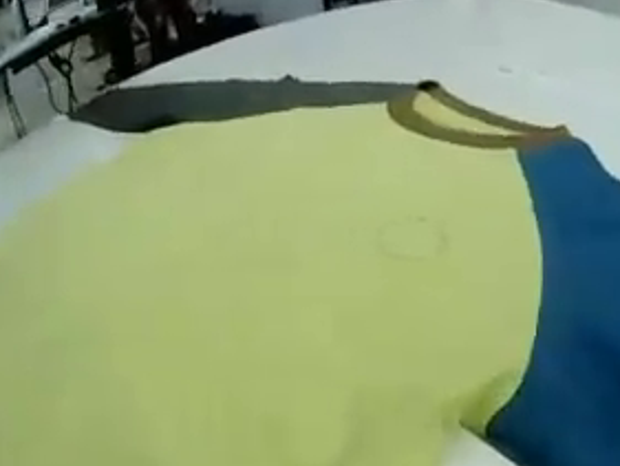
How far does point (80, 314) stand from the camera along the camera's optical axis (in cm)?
21.8

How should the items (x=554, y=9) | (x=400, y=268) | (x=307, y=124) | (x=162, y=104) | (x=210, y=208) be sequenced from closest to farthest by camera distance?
(x=400, y=268) < (x=210, y=208) < (x=307, y=124) < (x=162, y=104) < (x=554, y=9)

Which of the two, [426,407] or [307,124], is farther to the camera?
[307,124]

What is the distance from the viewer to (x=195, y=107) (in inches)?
17.18

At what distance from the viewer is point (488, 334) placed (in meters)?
0.15

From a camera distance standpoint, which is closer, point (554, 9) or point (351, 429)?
point (351, 429)

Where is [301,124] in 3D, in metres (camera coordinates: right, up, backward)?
(-0.009, 0.079, -0.336)

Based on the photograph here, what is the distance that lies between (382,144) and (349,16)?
21.01 inches

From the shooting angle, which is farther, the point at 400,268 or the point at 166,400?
the point at 400,268

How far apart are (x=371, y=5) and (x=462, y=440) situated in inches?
33.31

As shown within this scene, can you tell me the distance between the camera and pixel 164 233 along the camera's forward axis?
258 millimetres

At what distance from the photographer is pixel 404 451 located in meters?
0.12

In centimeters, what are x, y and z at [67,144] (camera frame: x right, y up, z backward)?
(-27.6, 11.0, -47.1)

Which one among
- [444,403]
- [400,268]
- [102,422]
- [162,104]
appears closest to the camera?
[444,403]

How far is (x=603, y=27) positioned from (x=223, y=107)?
62.5cm

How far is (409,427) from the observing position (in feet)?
0.43

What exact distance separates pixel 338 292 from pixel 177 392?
7.6 centimetres

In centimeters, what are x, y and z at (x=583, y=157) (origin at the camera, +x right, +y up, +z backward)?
(16.1, 5.3, -24.7)

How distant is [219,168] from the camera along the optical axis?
0.30m

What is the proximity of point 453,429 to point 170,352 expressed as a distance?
116 mm

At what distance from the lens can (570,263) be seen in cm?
17.5

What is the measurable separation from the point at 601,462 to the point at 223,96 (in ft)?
1.42

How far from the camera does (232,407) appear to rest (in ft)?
0.51
